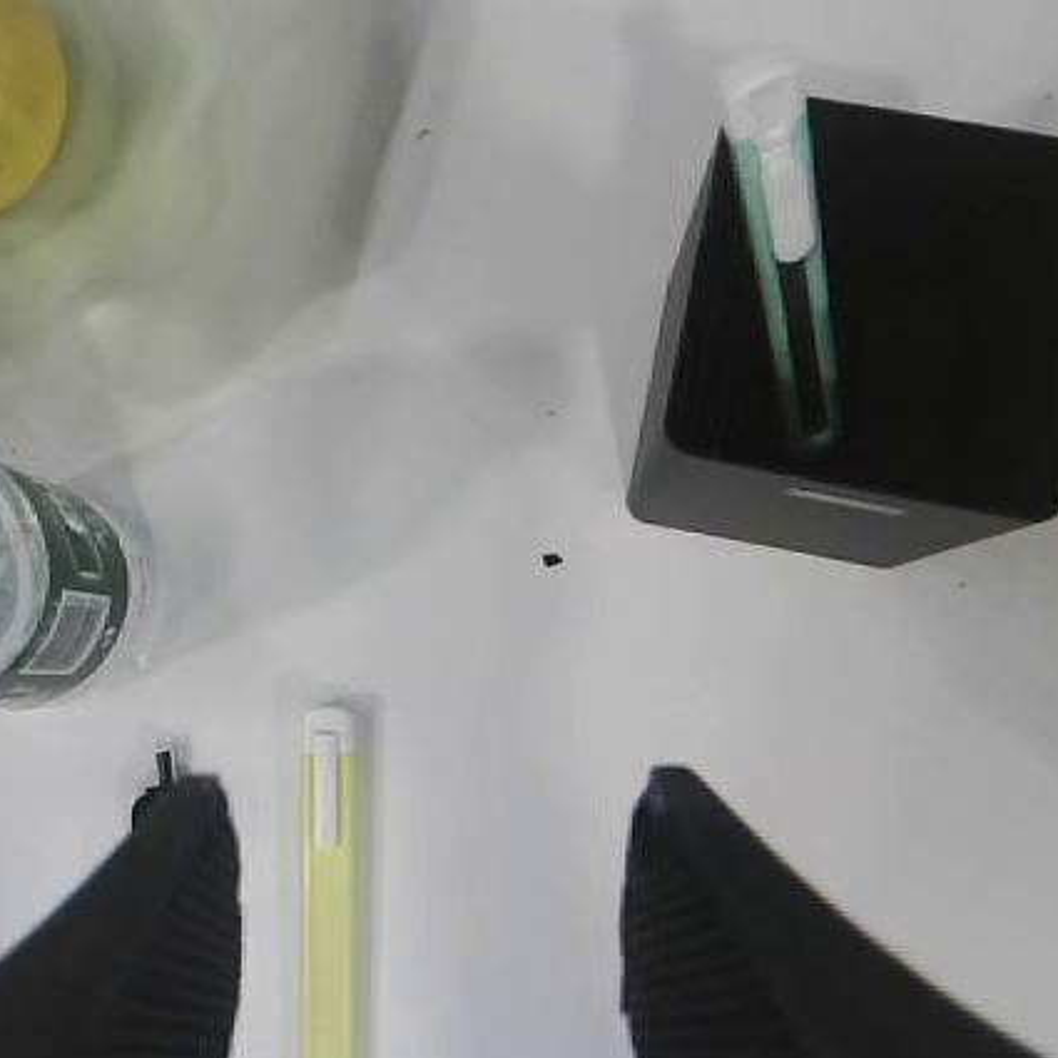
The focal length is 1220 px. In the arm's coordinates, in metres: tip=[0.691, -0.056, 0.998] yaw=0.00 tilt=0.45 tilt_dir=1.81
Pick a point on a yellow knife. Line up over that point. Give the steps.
Yellow knife: pixel (332, 959)
Where the gripper would land: (497, 650)
Offset right in the picture ≈ -0.044 m
Offset up in the picture ≈ -0.082 m
Picture right, in the arm's axes = (cos(yaw), sin(yaw)) = (cos(0.00), sin(0.00)) = (1.000, 0.000)
Picture up, in the arm's axes = (-sin(yaw), cos(yaw)) = (0.000, 1.000)
Move = offset right × picture right + offset up × picture up = -0.044 × (1.000, 0.000) + (-0.082) × (0.000, 1.000) = (-0.044, -0.082) m
Goal = tip + move = (0.691, -0.056) + (-0.044, -0.082) = (0.647, -0.138) m
Length of the move = √((-0.044)² + (-0.082)²) = 0.093 m
Lined up already (within 0.02 m)? 0.093 ≥ 0.02, so no
